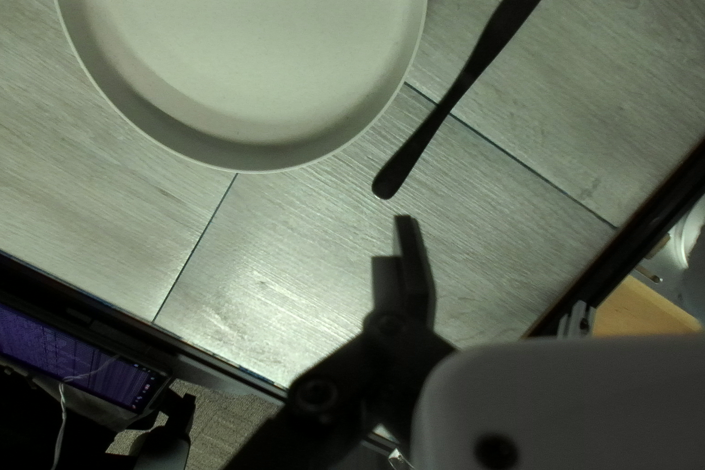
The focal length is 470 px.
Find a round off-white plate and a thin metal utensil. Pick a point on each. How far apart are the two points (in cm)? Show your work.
Round off-white plate: pixel (253, 80), depth ~ 36.2 cm
Thin metal utensil: pixel (396, 167), depth ~ 39.2 cm
Offset in the image plane ~ 12.9 cm
Depth offset = 39.2 - 36.2 = 3.0 cm
Straight-line distance = sqrt(offset in the image plane**2 + depth offset**2) = sqrt(12.9**2 + 3.0**2) = 13.2 cm
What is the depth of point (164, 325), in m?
0.45
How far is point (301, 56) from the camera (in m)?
0.36
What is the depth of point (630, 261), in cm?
41.1
